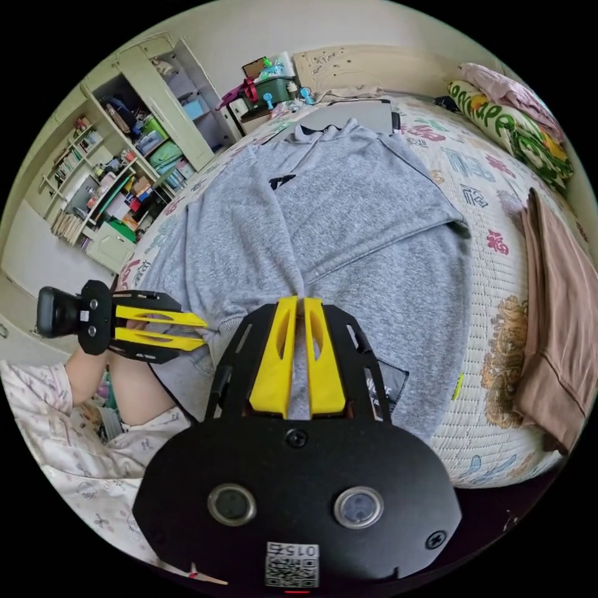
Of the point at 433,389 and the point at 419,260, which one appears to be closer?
the point at 433,389

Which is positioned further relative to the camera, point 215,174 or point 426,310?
point 215,174

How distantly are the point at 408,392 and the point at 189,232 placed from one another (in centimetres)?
57.2

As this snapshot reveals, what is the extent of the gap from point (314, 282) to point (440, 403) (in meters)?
0.237

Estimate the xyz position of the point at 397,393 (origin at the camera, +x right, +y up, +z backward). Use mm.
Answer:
(125, -109, -178)

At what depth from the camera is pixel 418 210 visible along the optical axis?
0.227m

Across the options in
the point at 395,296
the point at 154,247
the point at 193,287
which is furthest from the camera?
the point at 154,247

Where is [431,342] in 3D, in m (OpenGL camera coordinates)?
(0.184, -0.052, -0.192)

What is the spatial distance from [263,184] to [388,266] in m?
0.333

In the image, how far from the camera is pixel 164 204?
2069mm

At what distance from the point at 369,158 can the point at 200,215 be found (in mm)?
479

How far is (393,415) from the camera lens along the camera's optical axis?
0.167 metres

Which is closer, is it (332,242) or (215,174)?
(332,242)

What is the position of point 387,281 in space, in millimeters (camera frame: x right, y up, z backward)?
(128, 32, -224)

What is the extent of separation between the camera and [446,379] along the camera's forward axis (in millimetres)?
158

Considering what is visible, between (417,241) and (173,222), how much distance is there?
2.897 feet

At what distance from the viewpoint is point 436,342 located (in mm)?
188

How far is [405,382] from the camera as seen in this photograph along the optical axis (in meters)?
0.182

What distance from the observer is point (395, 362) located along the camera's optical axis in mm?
197

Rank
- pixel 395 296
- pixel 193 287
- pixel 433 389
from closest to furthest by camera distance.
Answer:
pixel 433 389 < pixel 395 296 < pixel 193 287

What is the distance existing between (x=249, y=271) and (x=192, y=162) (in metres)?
3.471

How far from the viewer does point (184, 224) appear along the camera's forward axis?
45.2cm

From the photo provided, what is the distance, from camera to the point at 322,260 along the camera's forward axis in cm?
25.9
